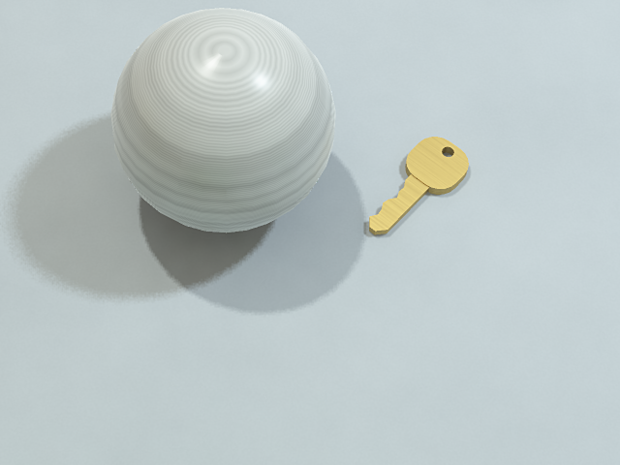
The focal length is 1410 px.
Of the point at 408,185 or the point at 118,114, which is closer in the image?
the point at 118,114

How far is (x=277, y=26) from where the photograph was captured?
0.409 m

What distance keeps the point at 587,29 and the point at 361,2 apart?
0.259 ft

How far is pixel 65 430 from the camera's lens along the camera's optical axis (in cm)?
40.4

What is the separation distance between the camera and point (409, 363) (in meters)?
0.420

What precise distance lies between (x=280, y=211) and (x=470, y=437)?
0.086 m

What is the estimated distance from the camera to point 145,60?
400 millimetres

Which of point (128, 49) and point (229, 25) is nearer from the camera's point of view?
point (229, 25)

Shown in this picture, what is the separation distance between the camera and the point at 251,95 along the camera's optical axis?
1.278 feet

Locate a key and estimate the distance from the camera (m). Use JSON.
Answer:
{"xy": [422, 179], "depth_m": 0.450}

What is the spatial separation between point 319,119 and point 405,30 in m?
0.095

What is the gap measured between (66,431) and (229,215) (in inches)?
3.04

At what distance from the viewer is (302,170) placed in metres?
0.404

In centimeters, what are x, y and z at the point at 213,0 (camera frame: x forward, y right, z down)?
(48.8, -3.3, -8.0)

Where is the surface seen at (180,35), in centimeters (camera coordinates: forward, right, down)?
(39.9, -3.7, -5.6)

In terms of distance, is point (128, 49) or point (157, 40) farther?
point (128, 49)

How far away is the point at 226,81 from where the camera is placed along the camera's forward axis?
0.389 meters

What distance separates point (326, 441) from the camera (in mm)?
406
